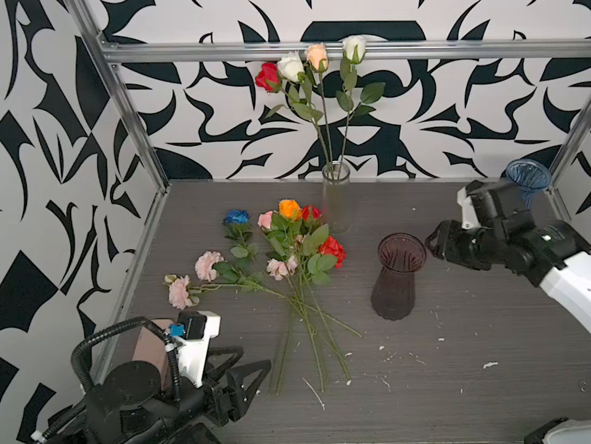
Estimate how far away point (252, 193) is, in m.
1.24
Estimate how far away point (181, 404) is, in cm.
51.8
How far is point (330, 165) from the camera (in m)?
1.00
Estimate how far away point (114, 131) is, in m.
1.05
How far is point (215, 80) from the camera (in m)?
1.03
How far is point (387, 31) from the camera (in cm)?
95.1
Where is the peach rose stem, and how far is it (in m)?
(317, 55), 0.884 m
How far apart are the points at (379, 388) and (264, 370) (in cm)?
35.4
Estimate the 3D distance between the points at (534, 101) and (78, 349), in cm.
112.5
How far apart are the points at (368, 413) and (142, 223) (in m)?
0.83
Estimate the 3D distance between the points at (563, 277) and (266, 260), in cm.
70.0
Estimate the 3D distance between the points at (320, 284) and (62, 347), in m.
0.65
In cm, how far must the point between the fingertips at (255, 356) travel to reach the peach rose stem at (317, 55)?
62.3
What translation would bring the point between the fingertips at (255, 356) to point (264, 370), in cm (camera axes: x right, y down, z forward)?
2.1, 0.9, -3.3
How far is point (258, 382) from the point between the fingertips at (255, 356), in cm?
5.2
